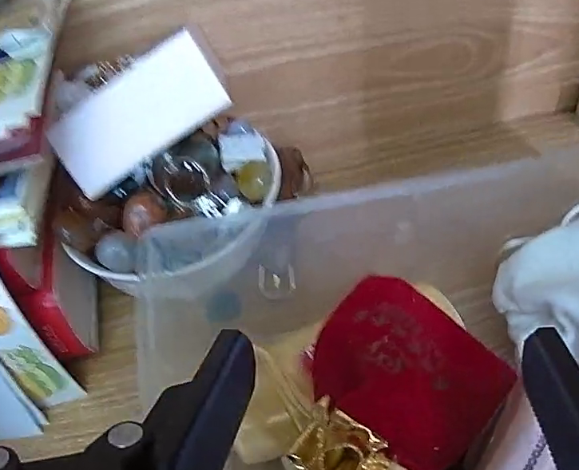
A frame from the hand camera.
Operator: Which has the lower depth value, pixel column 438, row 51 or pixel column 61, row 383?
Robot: pixel column 61, row 383
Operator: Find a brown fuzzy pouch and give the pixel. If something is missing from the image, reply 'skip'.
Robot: skip
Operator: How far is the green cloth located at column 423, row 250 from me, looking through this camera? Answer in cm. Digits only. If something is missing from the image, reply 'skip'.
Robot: skip
